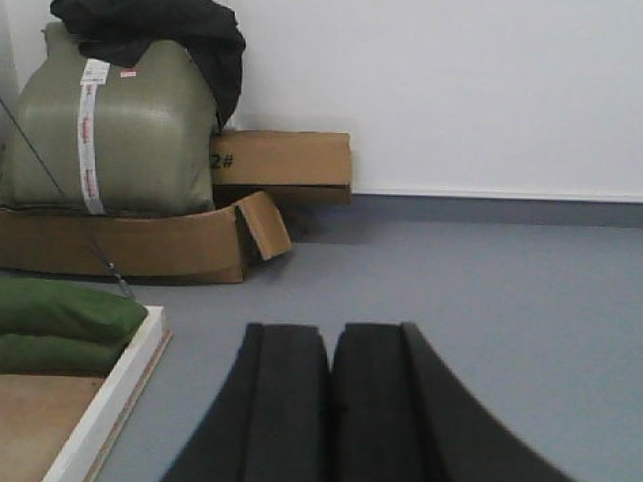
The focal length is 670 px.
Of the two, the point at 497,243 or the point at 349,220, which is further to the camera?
the point at 349,220

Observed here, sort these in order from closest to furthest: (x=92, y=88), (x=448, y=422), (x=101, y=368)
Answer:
(x=448, y=422)
(x=101, y=368)
(x=92, y=88)

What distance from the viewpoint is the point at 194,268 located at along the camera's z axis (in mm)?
1989

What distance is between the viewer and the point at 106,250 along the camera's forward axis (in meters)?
1.989

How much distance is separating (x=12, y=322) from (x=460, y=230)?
58.06 inches

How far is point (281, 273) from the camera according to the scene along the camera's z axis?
2109mm

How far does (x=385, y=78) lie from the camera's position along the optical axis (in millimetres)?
2283

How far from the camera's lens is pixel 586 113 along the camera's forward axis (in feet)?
7.440

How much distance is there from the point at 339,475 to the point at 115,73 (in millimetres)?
2029

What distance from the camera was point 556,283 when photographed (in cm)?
204.3

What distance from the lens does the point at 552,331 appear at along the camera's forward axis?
180.1 cm

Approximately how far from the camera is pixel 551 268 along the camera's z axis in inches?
84.11

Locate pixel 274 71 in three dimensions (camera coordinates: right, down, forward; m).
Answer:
(-0.163, -0.592, 2.310)

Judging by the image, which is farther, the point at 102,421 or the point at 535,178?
the point at 535,178

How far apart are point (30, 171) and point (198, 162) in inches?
17.94

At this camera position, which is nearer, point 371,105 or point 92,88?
point 92,88

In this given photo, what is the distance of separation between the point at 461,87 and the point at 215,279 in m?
1.052

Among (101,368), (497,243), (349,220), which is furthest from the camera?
(349,220)

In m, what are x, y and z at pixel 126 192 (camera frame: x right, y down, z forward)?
(-0.543, -0.137, 1.884)

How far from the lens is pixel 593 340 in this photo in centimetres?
175.9

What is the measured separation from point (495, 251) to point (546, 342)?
0.536m

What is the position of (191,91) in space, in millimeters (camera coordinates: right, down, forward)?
(-391, -452, 2013)

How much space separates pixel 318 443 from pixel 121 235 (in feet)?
6.367
